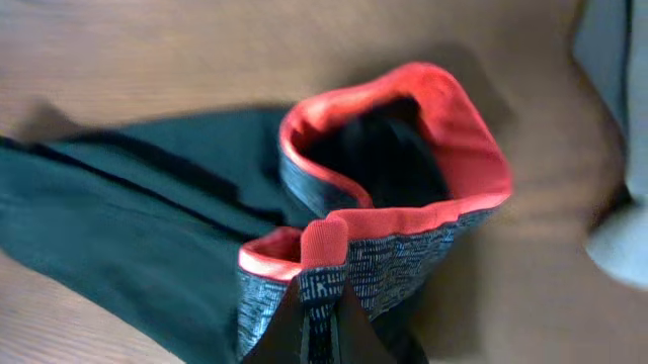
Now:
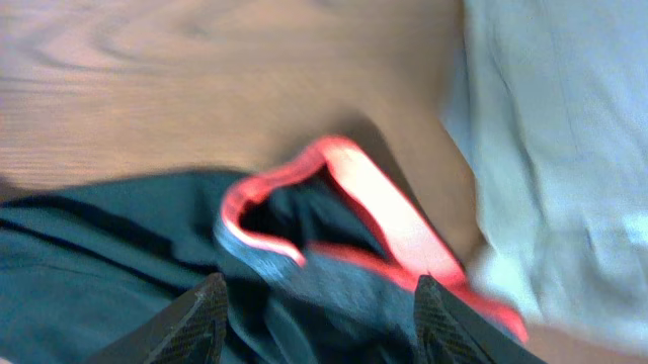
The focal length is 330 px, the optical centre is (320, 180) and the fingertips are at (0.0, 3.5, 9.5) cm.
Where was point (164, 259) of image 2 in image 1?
[229, 203]
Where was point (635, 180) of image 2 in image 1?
out of view
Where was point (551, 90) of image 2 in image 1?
out of view
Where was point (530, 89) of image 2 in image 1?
out of view
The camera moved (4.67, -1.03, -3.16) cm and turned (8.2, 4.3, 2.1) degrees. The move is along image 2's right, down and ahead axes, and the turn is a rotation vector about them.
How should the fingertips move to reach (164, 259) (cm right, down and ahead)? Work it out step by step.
In image 1: (229, 203)
Lens distortion: small
With the camera's turn undone = (229, 203) rotated by (-8.2, -4.3, -2.1) degrees = (201, 256)
Disparity in x = 201 − 164 = 37 px
Pixels from centre = 201 − 320 = -119 px
Depth = (focal length × move right − pixels from centre × move ahead) ÷ disparity = (330 × 4.67 − (-119) × (-3.16)) ÷ 37 = (1541.1 − 376.04) ÷ 37 = 1165.06 ÷ 37 = 31.5 cm
Right of the camera ≈ -15.0 cm
Down from the camera ≈ 7.6 cm
Offset = (right, down, depth) − fingertips = (-15.0, 7.6, 31.5) − (0.0, 3.5, 9.5) = (-15.0, 4.1, 22.0) cm
Between the fingers? no
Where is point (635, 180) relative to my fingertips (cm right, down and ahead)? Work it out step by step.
In image 1: out of view, so can't triangulate
Estimated depth ≈ 20.8 cm
Right of the camera ≈ 20.1 cm
Down from the camera ≈ 0.0 cm
Offset = (right, down, depth) − fingertips = (20.1, 0.0, 20.8) − (0.0, 3.5, 9.5) = (20.1, -3.5, 11.3) cm
Between the fingers? no
